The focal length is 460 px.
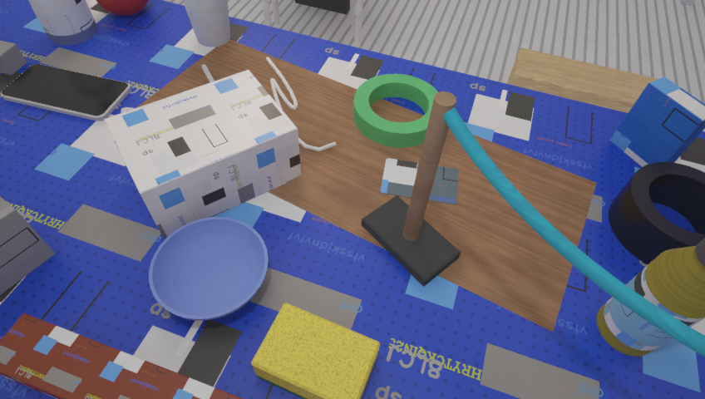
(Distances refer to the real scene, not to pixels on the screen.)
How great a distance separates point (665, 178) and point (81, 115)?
0.675 meters

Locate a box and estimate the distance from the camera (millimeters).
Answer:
(660, 124), 513 millimeters

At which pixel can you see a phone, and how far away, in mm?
[66,91], 582 mm

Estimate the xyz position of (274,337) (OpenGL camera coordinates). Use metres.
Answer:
(-0.063, -0.112, -0.371)

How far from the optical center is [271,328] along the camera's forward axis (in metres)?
0.376

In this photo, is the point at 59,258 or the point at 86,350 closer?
the point at 86,350

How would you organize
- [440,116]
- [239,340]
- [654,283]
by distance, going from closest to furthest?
[440,116], [654,283], [239,340]

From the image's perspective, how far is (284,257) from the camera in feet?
1.498

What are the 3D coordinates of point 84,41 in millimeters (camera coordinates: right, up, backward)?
(-389, 230, -662)

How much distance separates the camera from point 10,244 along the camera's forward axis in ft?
1.322

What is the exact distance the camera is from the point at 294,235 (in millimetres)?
473

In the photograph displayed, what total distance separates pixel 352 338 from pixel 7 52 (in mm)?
589

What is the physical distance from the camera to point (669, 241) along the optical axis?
1.430 feet

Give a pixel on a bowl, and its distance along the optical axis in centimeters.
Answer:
[209,268], 44.1 centimeters

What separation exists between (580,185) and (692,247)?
20.0 centimetres

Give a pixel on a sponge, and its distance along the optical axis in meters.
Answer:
[315,357], 0.363 meters

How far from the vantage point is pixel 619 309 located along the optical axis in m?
0.392

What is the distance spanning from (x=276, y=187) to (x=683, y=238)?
0.409 m

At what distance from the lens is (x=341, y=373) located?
35.6cm

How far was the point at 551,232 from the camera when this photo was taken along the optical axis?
30.5cm

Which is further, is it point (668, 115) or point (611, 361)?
point (668, 115)
